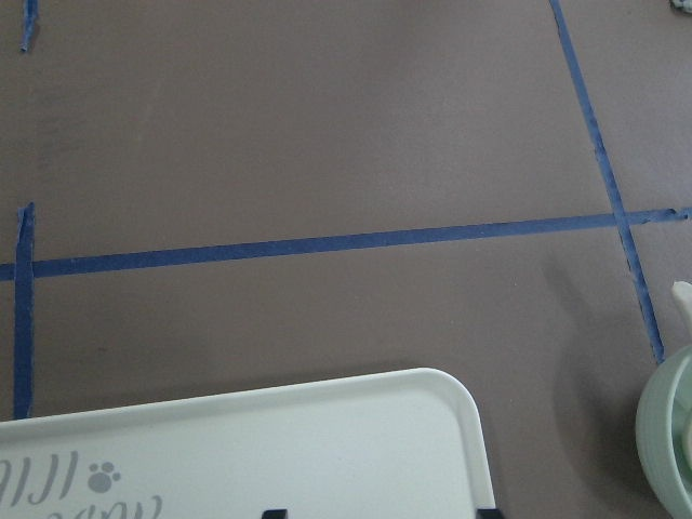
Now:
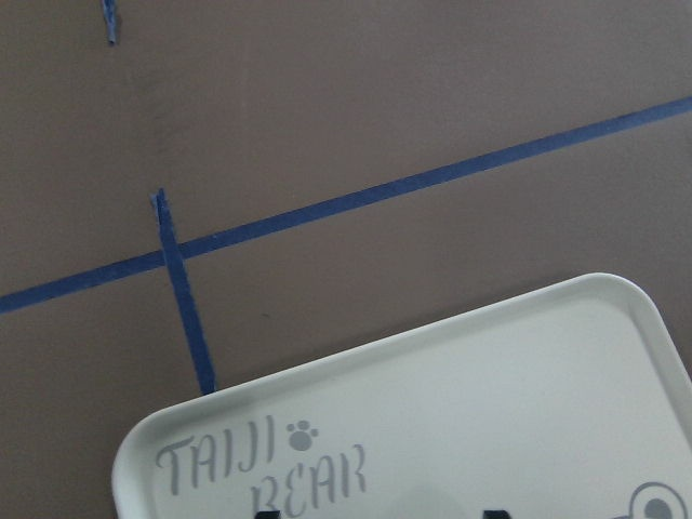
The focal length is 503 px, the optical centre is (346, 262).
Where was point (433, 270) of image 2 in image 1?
[280, 336]
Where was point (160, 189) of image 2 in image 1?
[30, 204]
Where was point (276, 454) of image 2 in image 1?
[71, 492]
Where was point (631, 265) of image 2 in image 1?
[473, 368]
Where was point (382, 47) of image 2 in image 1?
[289, 112]
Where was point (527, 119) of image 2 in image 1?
[409, 210]
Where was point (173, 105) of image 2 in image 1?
[67, 124]
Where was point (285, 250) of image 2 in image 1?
[140, 288]
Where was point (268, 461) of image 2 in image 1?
[61, 497]
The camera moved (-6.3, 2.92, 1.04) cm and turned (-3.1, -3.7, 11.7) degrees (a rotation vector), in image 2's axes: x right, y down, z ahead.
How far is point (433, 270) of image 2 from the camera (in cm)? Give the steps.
In image 1: (280, 336)
Lens distortion: small
Without the rotation = (280, 336) rotated by (3.1, 3.7, -11.7) degrees = (326, 317)
Shift in x = 326 - 433 = -107 px
Pixels from centre = 326 - 346 = -20 px
Depth = (focal length * move right - pixels from centre * move ahead) / shift = (503 * (-6.3) - (-20) * 1.04) / (-107) = (-3168.9 - (-20.8)) / (-107) = -3148.1 / (-107) = 29.4 cm
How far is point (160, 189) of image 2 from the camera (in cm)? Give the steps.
In image 1: (30, 204)
Lens distortion: small
Without the rotation = (30, 204) rotated by (3.1, 3.7, -11.7) degrees = (65, 239)
Shift in x = 65 - 160 = -95 px
Pixels from centre = 65 - 346 = -281 px
Depth = (focal length * move right - pixels from centre * move ahead) / shift = (503 * (-6.3) - (-281) * 1.04) / (-95) = (-3168.9 - (-292.24)) / (-95) = -2876.66 / (-95) = 30.3 cm
